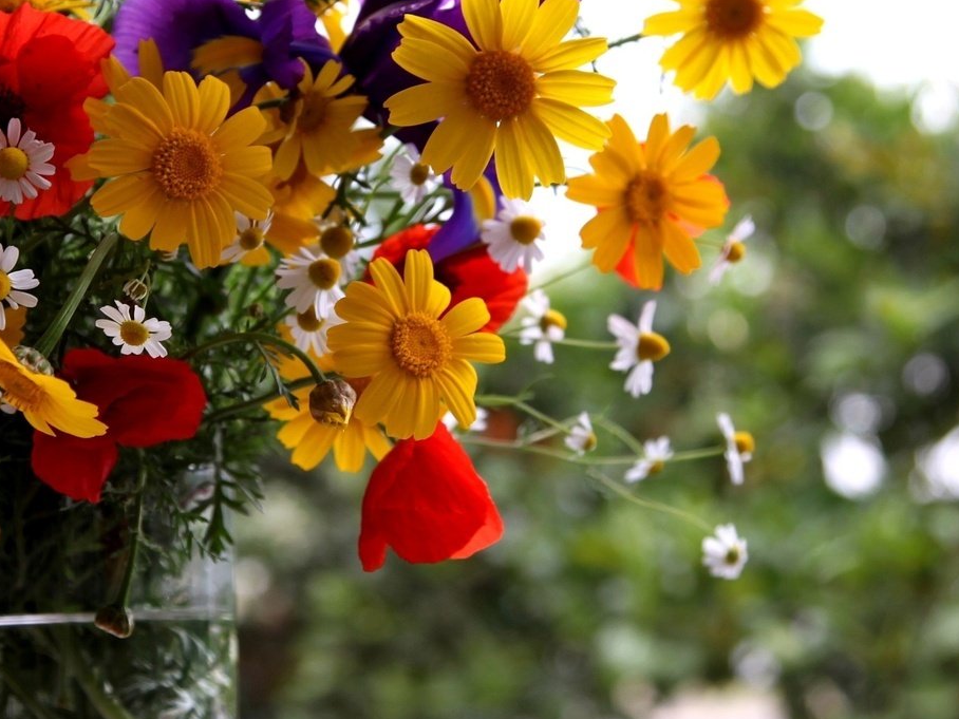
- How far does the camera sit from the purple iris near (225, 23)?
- 60 centimetres
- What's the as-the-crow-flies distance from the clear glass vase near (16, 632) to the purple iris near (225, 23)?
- 18 centimetres
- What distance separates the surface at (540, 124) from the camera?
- 57 centimetres
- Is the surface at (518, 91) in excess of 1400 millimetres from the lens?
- no
